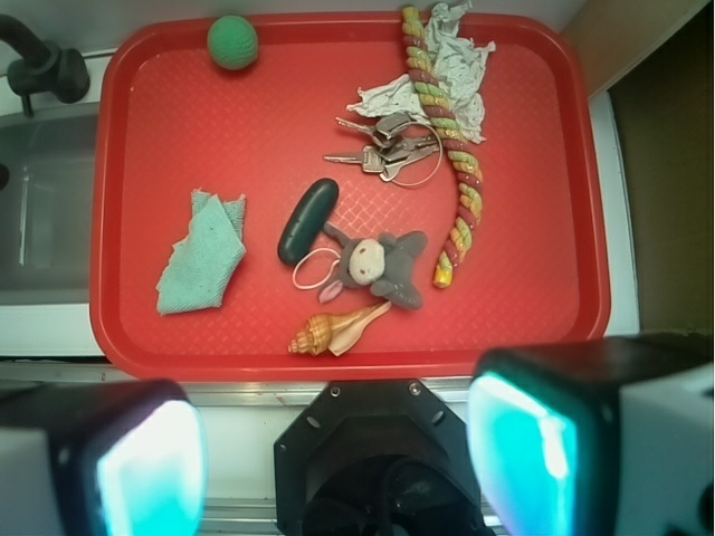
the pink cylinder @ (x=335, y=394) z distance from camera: No pink cylinder visible.
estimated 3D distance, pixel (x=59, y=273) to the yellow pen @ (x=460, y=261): Yellow pen not found.
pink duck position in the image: No pink duck in view.
